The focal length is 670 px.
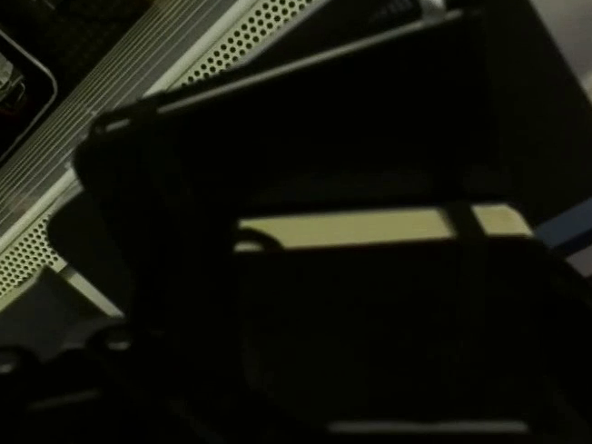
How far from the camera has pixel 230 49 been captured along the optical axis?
13.65 inches

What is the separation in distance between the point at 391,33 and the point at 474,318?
6.7 centimetres

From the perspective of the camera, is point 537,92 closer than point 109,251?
Yes

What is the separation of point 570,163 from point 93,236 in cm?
12.2

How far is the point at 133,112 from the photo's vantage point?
149 millimetres

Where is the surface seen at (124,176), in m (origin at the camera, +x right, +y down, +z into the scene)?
(-0.039, -0.010, 0.150)

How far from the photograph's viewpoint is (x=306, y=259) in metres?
0.150

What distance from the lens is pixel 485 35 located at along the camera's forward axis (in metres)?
0.137

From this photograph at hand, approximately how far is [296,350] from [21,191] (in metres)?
1.225

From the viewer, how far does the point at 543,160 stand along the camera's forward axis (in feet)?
0.544

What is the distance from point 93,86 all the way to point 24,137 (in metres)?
0.191

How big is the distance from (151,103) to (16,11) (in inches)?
43.33

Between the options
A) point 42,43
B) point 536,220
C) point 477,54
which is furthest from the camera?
point 42,43

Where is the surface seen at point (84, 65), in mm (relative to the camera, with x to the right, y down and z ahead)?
(-383, -284, 1172)

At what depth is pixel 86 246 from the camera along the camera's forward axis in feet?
0.581

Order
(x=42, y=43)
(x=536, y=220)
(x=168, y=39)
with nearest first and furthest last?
(x=536, y=220)
(x=168, y=39)
(x=42, y=43)

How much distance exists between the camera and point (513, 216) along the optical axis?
155 millimetres

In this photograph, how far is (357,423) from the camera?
165 millimetres

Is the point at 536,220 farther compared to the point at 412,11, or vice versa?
the point at 536,220

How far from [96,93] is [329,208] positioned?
1060mm

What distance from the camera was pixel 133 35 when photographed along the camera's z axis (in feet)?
3.508

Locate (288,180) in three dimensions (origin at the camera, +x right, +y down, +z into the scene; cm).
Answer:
(-0.2, -1.0, 15.2)

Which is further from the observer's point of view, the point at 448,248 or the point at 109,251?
the point at 109,251
